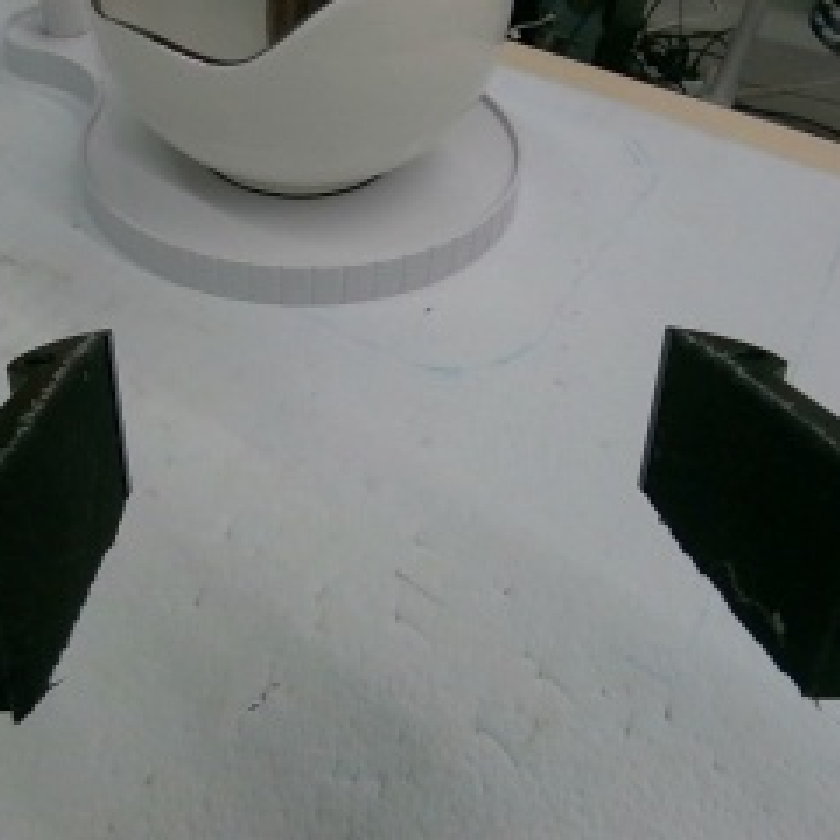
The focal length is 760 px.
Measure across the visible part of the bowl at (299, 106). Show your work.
Real span ≈ 11.1 cm
Edges: (124, 98), (477, 98)
Apparent span = 477 - 124 = 353 px
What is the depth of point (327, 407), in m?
0.217
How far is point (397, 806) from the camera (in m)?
0.148
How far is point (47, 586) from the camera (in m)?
0.088
